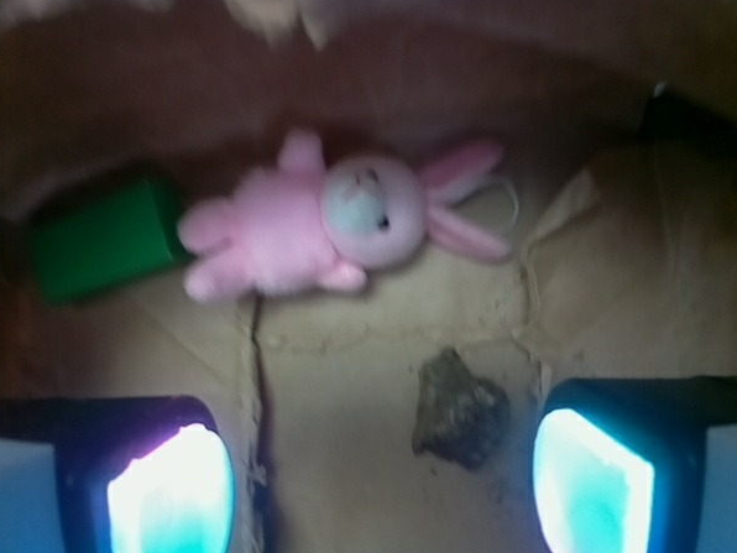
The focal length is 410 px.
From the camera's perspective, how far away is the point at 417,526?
155 mm

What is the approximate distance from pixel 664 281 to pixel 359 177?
11.7 cm

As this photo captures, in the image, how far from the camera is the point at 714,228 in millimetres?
134

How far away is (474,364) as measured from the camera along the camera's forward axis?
6.12 inches

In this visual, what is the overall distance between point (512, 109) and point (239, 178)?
0.10m

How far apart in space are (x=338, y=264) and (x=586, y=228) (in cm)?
8.9

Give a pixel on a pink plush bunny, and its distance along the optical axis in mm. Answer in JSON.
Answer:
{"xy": [330, 222], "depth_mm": 124}

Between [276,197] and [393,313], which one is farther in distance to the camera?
[393,313]

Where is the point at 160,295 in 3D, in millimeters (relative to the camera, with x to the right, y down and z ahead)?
(-86, 8, 165)

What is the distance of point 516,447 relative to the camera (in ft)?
0.50

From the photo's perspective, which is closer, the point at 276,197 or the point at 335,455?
the point at 276,197

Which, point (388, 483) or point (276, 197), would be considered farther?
point (388, 483)

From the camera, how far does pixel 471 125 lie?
0.475 feet

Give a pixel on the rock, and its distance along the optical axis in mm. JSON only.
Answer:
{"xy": [460, 406], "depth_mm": 127}

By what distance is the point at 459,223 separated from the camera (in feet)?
0.47

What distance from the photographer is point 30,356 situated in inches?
6.50

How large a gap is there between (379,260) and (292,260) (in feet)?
0.09

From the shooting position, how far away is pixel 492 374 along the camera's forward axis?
0.15 m

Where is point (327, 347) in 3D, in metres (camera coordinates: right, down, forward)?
(-0.016, 0.028, 0.160)
